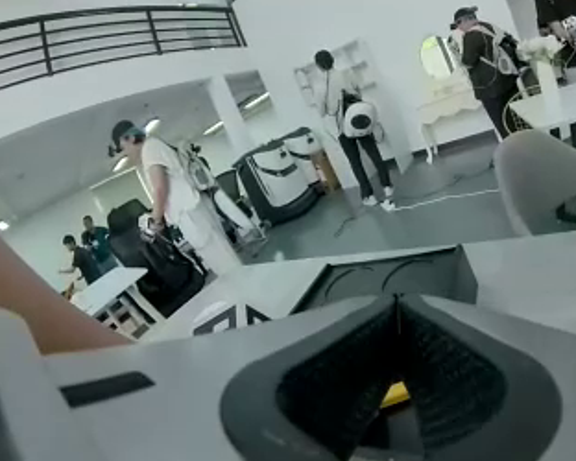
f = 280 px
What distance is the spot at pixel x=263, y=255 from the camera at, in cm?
337.7 cm, roughly.

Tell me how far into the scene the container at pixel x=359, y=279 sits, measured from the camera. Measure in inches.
That's 17.7 in.

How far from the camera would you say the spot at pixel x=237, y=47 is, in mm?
It's about 4041 mm away.

